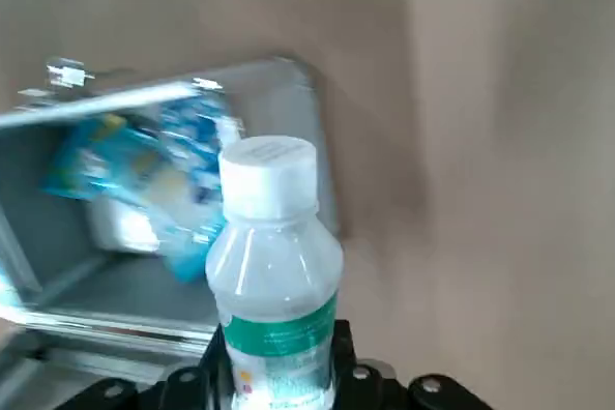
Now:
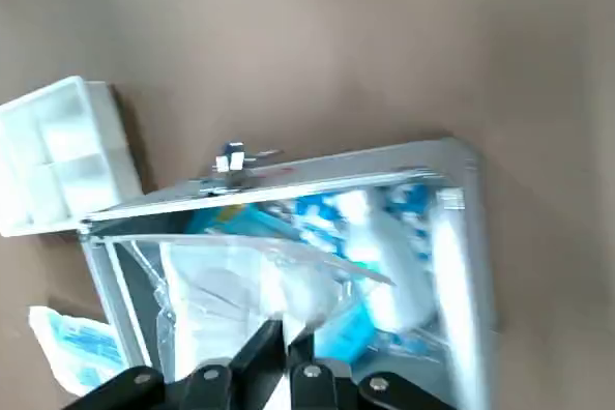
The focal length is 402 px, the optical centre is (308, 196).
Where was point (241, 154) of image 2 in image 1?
[80, 72]
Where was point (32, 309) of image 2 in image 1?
out of view
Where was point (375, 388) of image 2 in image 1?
on the gripper
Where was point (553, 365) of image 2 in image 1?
[391, 268]
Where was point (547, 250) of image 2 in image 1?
[383, 166]
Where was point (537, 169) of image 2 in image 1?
[373, 92]
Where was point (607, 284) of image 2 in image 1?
[429, 196]
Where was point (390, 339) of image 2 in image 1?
hidden
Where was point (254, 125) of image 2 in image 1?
[127, 46]
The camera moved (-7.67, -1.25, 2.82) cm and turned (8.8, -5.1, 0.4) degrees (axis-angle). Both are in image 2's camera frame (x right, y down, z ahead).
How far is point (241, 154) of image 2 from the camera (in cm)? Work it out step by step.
In image 1: (80, 72)
Lens distortion: small
Without the rotation = (80, 72) rotated by (-8.8, 5.1, -0.4) degrees = (131, 142)
Shift in x = 131 - 241 = -110 px
Pixels from centre = 131 - 308 = -177 px
Depth = (focal length · move right - pixels from centre · move ahead) / shift = (402 · (-7.67) - (-177) · 2.82) / (-110) = (-3083.34 - (-499.14)) / (-110) = -2584.2 / (-110) = 23.5 cm
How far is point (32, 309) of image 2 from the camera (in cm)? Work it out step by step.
In image 1: out of view, so can't triangulate
Depth by eye ≈ 55.3 cm
